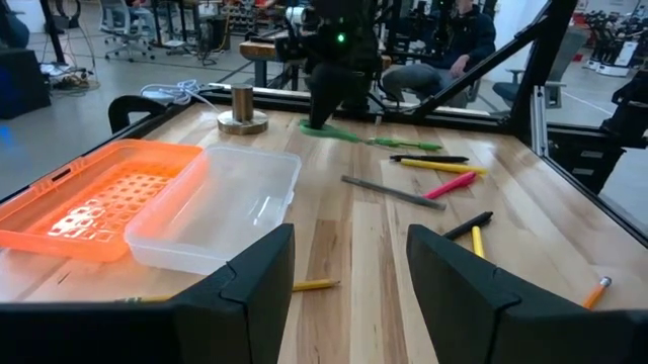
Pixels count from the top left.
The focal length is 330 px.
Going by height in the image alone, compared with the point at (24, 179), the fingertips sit lower.
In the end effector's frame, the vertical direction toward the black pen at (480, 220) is down.
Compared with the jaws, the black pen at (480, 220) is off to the right.
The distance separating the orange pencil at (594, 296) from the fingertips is 13.2 inches.
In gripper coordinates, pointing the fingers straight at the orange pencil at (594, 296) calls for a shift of 9.8 inches right and 6.1 inches down.
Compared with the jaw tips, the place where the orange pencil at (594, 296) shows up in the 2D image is lower.
